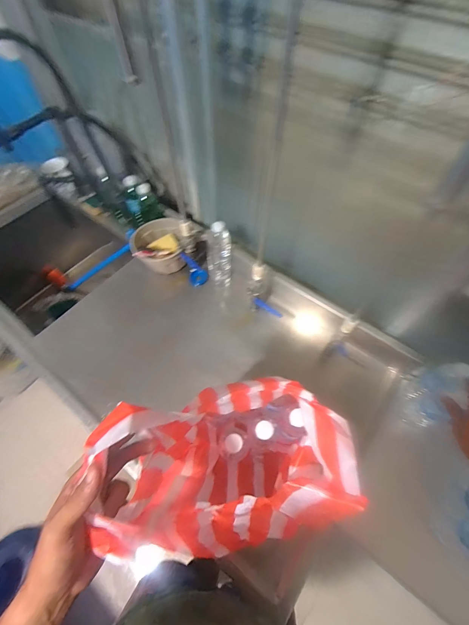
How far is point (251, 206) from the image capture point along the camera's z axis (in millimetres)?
864

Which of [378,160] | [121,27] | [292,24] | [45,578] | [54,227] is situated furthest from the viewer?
[54,227]

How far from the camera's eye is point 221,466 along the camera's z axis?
24.98 inches

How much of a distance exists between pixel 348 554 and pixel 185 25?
1.90 meters

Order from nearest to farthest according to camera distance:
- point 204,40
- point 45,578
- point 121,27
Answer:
point 45,578 < point 204,40 < point 121,27

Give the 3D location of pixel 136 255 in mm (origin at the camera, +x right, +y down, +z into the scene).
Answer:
(-288, -168, 825)

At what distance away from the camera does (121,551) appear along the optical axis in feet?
0.96

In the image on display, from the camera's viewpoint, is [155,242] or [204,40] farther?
[155,242]

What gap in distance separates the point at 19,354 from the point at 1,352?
74 mm

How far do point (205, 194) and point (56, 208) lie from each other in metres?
0.79

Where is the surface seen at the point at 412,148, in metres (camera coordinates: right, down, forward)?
(0.507, -0.469, 0.798)

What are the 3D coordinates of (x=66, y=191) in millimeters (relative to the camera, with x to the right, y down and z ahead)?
(-669, -483, 1115)

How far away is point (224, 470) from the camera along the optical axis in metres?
0.63

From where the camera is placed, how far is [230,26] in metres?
0.69

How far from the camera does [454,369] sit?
60.9cm

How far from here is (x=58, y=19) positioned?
90.9 centimetres

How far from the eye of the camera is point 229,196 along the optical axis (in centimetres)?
83.8

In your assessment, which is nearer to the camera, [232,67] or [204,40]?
[204,40]

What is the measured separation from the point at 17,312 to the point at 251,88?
1.24 m

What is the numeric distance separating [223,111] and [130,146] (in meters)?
0.40

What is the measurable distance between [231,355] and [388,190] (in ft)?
2.35

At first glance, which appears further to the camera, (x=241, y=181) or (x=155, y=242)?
(x=155, y=242)

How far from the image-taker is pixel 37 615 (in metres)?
0.26
